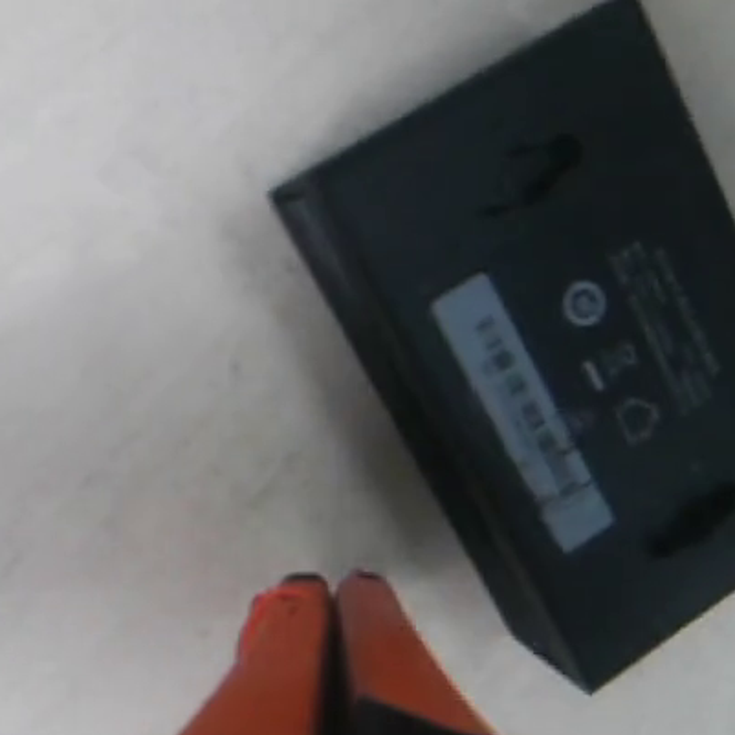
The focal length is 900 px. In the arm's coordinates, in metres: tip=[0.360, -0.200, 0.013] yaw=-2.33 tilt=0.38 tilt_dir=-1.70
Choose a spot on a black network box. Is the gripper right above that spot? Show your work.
Black network box: pixel (530, 261)
Going straight down, the gripper lands at: (299, 593)
Offset right in the image ≈ 0.023 m
Offset up in the image ≈ 0.050 m
Image right, in the arm's axes = (cos(yaw), sin(yaw)) = (cos(-2.33), sin(-2.33)) = (-0.688, -0.725)
Image up, in the arm's axes = (-sin(yaw), cos(yaw)) = (0.725, -0.688)
Move = offset right · image right + offset up · image up = 0.023 · (-0.688, -0.725) + 0.050 · (0.725, -0.688) = (0.020, -0.051) m
Target = tip + move = (0.360, -0.200) + (0.020, -0.051) = (0.380, -0.251) m
Length of the move = √(0.020² + (-0.051)²) = 0.055 m
Lined up (within 0.02 m)? 0.055 ≥ 0.02, so no
